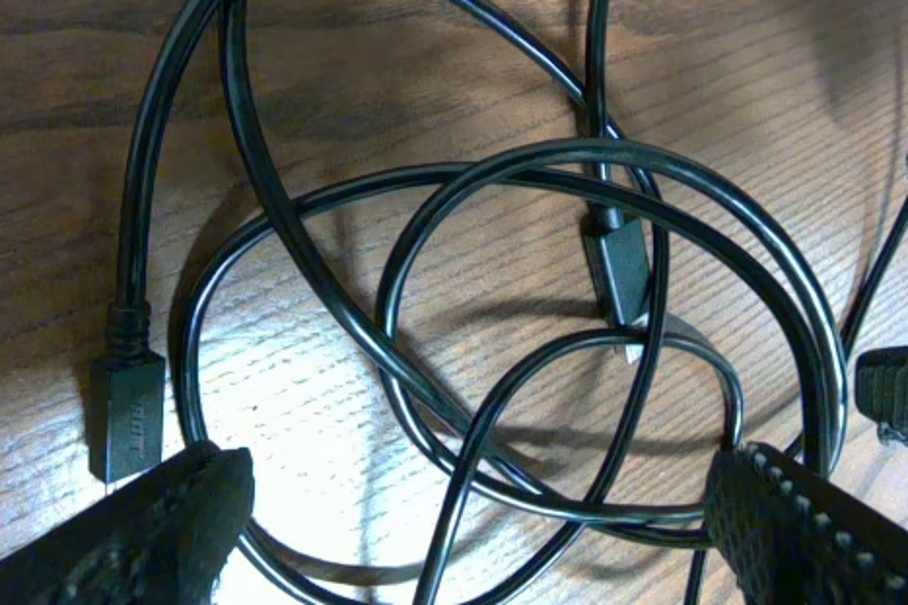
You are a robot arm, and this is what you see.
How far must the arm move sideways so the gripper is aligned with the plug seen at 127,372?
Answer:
It comes to 0.060 m to the left.
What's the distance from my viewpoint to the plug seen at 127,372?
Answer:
The depth is 0.107 m.
